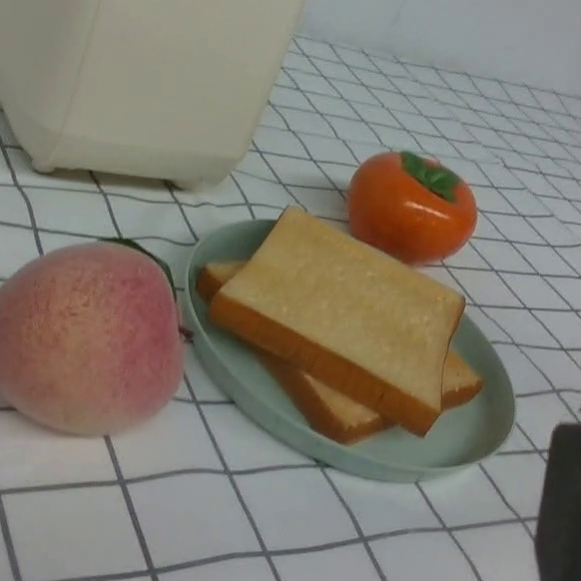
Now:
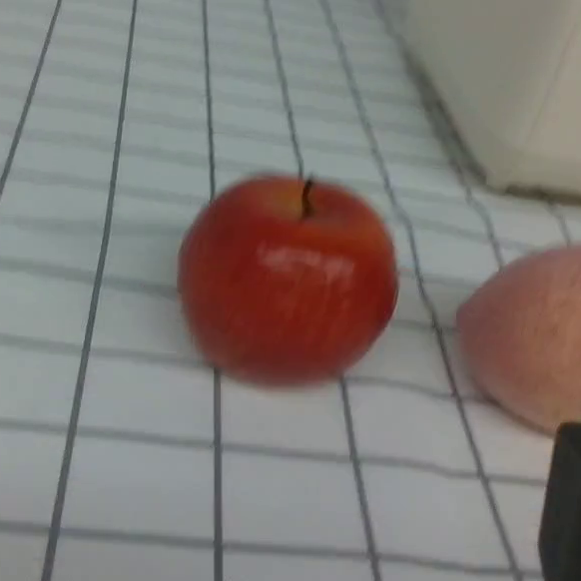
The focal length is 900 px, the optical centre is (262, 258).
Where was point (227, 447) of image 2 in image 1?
out of view
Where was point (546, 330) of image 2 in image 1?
[51, 341]
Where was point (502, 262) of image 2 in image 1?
[39, 253]
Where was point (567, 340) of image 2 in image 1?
[71, 350]
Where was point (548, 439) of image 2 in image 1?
[69, 437]
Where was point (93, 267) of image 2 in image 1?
out of view
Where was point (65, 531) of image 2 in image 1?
out of view
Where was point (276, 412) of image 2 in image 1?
out of view
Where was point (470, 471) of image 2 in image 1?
out of view
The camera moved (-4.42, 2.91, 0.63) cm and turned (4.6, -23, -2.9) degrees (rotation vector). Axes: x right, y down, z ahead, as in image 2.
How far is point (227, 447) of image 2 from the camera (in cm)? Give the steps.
Same point in image 1: out of view, so can't triangulate
Estimated depth ≈ 29.0 cm
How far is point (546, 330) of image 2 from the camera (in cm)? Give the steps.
Same point in image 1: (51, 341)
Lens distortion: small
Without the rotation = (51, 341) rotated by (-4.6, 23, 2.9) degrees = (411, 412)
Disparity in x = 411 − 546 = -135 px
Pixels from centre = 411 − 262 = 149 px
Depth = (focal length × move right − pixels from centre × move ahead) / disparity = (900 × (-4.42) − 149 × 0.63) / (-135) = (-3978 − 93.87) / (-135) = -4071.87 / (-135) = 30.2 cm
